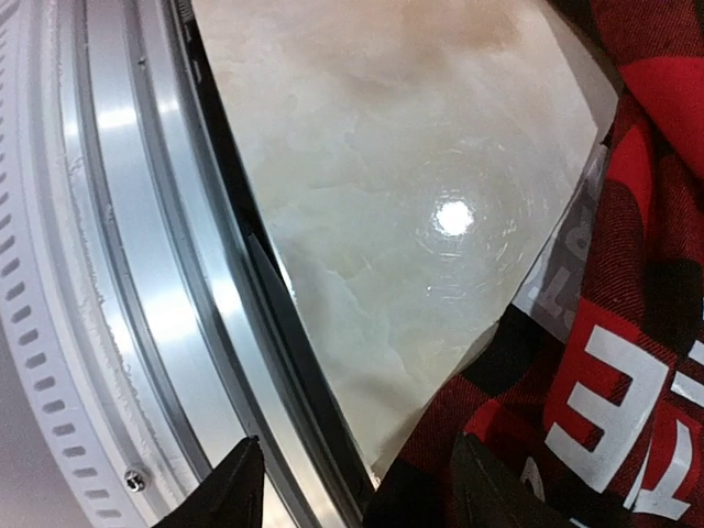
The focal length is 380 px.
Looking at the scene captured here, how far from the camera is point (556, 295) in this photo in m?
0.115

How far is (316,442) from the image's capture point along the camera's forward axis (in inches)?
4.67

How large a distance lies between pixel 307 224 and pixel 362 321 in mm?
35

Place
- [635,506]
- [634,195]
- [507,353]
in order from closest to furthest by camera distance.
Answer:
[635,506]
[634,195]
[507,353]

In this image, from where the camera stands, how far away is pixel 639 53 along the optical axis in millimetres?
84

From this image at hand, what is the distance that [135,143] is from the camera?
0.391ft

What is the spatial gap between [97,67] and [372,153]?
126mm

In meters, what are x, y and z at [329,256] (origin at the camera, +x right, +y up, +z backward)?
(-0.008, 0.002, -0.118)

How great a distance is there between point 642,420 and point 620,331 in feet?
0.077

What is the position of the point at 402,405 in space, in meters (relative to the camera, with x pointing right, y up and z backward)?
(0.016, -0.047, -0.118)

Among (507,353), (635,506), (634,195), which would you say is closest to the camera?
(635,506)

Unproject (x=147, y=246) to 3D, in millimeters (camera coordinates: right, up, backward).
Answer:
(-73, 6, -119)

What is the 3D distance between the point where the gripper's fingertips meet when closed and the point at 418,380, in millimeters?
35

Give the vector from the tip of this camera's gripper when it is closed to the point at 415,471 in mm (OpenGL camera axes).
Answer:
(18, -12, -10)

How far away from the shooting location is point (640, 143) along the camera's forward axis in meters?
0.095

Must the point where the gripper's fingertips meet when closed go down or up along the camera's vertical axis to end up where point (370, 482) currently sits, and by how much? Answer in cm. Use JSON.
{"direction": "down", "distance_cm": 2.6}

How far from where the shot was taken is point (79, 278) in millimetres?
119

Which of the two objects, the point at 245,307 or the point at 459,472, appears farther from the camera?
the point at 245,307

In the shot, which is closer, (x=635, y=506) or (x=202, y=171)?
(x=635, y=506)

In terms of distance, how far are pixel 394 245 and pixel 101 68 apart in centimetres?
14.2

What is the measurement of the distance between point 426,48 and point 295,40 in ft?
0.155

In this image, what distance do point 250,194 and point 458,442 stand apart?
3.88 inches

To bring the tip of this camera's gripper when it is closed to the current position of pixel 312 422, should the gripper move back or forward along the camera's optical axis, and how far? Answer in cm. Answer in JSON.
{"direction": "forward", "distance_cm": 2.6}

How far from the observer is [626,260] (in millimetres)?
85

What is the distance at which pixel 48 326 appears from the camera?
4.68 inches

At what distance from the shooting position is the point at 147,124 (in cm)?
11.9

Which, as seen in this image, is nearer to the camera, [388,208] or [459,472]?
[459,472]
